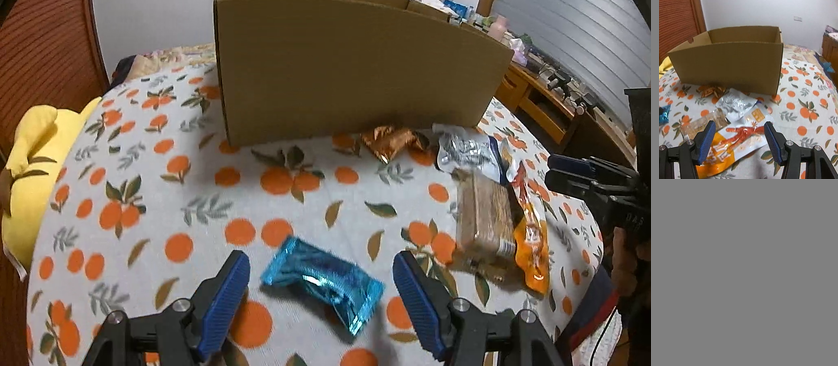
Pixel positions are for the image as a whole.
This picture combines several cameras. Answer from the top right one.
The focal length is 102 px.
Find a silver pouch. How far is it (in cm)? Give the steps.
Position in the image: (735, 105)
Edge pixels: (724, 114), (745, 94)
Size in pixels = sqrt((745 - 724)^2 + (114 - 94)^2) = 29 px
Actual size: about 5.7 cm
Depth = focal length * actual size / size in pixels = 102 * 5.7 / 29 = 20.0 cm
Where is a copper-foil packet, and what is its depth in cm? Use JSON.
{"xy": [713, 91], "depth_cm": 23.9}
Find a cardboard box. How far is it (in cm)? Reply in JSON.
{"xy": [729, 64], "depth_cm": 19.8}
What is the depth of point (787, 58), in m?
0.944
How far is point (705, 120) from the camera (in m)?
0.176
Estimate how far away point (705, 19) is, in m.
1.715
